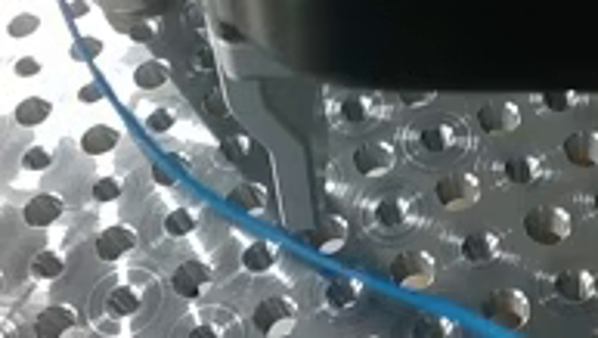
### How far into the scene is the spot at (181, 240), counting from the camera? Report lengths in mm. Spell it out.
Two hundred three millimetres.

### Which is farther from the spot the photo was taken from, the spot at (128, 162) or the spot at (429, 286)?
The spot at (128, 162).

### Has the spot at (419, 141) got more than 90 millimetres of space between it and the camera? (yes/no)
Yes.

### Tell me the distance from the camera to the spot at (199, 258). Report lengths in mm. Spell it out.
One hundred ninety-nine millimetres.

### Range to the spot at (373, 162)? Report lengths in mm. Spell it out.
Two hundred three millimetres.

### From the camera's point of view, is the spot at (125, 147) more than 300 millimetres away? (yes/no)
No.

